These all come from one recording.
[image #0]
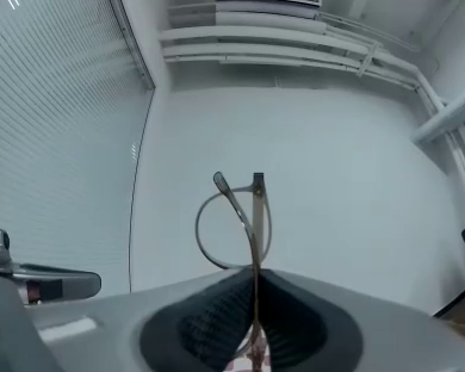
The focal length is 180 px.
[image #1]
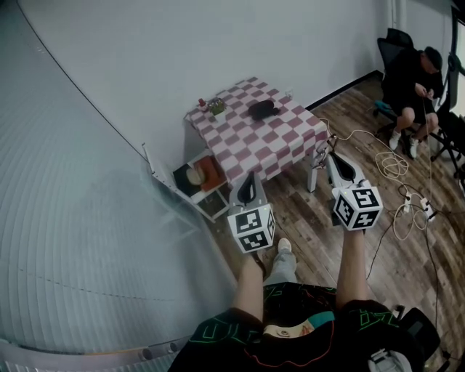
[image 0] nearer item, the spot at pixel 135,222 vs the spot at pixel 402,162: The spot at pixel 135,222
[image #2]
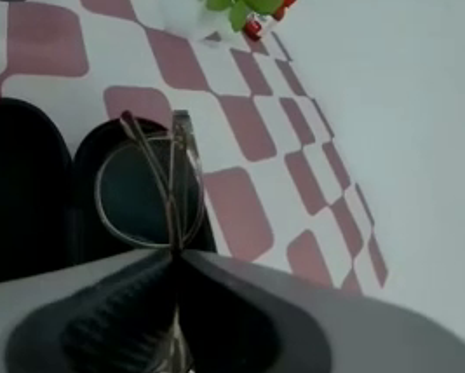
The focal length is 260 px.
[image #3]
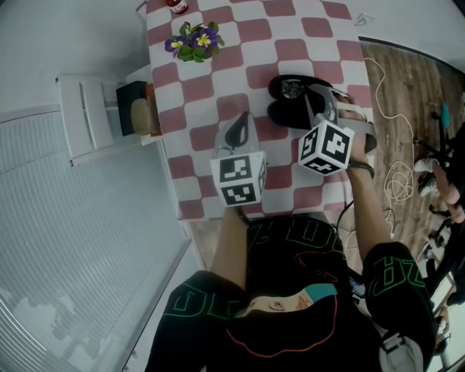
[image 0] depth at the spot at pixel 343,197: 4.2 ft
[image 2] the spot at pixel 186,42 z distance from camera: 0.9 ft
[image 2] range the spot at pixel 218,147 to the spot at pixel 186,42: 0.5 ft
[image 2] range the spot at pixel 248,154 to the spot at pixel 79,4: 0.8 ft
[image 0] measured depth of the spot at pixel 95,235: 2.3 ft
